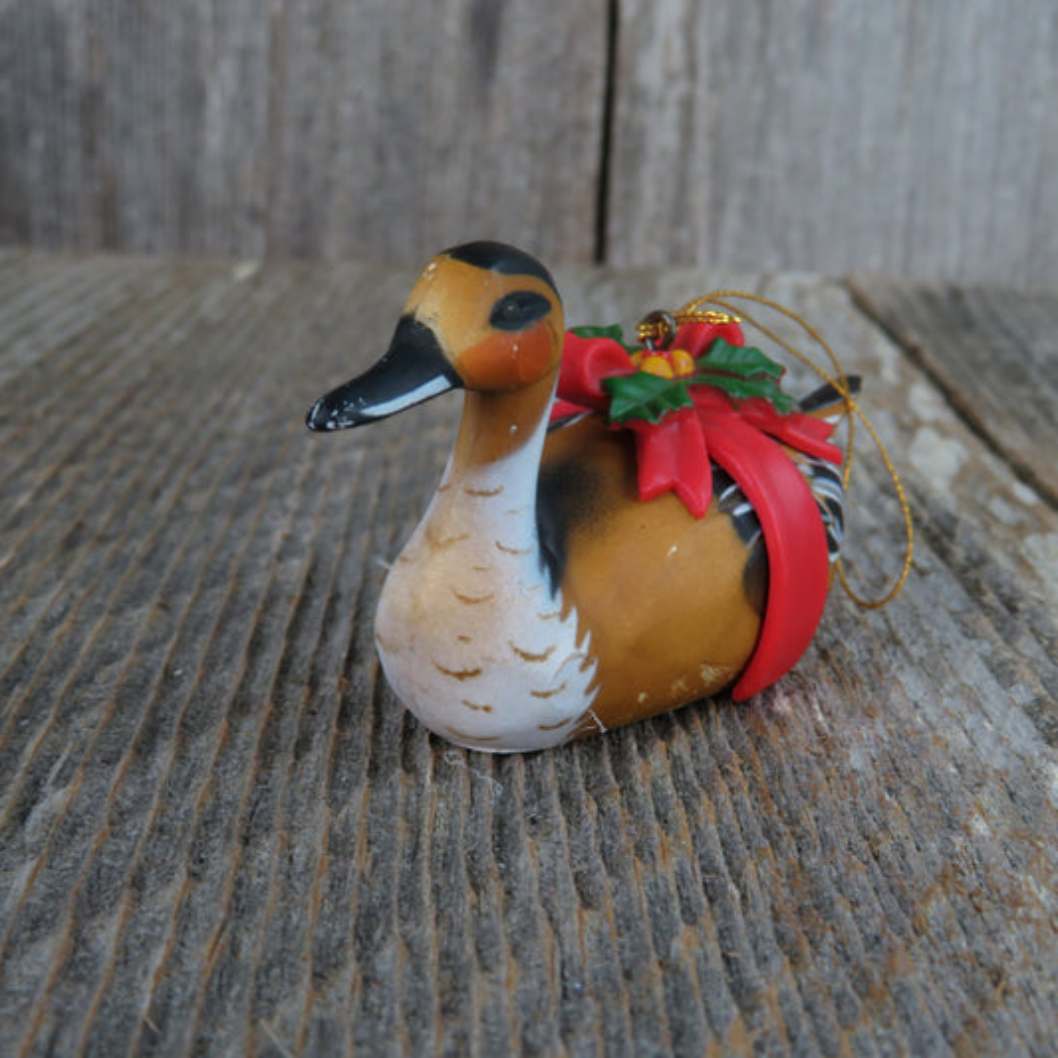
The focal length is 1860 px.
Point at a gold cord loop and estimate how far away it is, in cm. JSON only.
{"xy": [834, 382], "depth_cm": 21.7}
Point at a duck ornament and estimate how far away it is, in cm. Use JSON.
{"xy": [594, 509], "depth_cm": 19.0}
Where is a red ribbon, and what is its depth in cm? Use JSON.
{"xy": [747, 467], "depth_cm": 19.4}
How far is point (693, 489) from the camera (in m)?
0.190
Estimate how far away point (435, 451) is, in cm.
26.2
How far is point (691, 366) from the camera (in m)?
0.202
